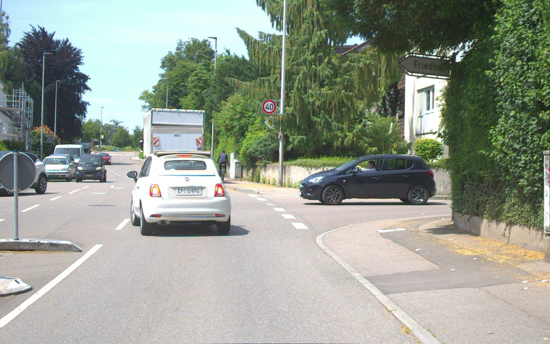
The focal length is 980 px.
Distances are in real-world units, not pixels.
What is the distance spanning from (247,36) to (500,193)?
3330cm

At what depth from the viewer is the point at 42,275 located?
11984 mm

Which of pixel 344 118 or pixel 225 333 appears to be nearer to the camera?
pixel 225 333

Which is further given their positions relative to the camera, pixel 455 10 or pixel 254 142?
pixel 254 142

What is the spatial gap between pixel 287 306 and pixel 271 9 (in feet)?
123

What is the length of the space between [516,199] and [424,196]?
1471 cm

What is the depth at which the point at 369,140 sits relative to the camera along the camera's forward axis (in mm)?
41342

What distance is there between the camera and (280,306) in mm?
9719

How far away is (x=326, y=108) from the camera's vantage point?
42547 mm

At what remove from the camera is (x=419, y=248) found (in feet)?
47.3

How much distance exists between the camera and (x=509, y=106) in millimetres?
13129

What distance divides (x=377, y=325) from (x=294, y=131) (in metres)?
33.8

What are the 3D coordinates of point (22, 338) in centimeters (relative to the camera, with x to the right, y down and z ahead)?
(-204, 137, 798)

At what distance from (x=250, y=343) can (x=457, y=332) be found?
5.56 ft

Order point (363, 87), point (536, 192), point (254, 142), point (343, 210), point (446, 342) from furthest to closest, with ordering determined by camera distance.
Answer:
1. point (254, 142)
2. point (363, 87)
3. point (343, 210)
4. point (536, 192)
5. point (446, 342)

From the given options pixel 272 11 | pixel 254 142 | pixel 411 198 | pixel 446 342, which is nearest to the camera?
pixel 446 342

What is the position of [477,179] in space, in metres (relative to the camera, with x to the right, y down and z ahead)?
(3.28, 0.18, 15.72)

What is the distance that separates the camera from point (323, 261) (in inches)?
543

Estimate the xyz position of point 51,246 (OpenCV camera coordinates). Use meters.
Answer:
(-3.29, 1.15, 14.60)

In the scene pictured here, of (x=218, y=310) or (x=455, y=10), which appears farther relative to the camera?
(x=455, y=10)

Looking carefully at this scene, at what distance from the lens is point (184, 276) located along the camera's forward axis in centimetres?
1197

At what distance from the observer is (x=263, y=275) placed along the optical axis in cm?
1218

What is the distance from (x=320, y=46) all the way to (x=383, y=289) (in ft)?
108
